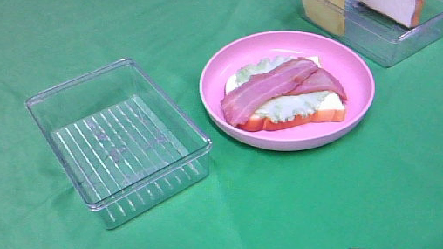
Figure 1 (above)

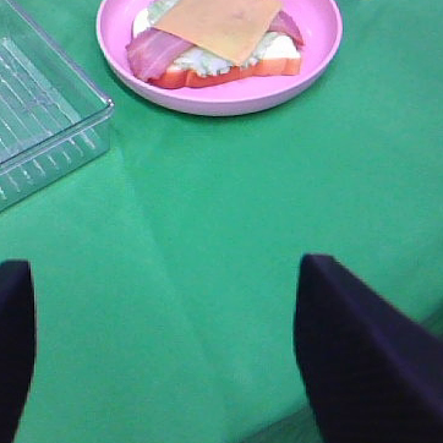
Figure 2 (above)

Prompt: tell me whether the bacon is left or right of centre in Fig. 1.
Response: right

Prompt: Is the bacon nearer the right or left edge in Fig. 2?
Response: left

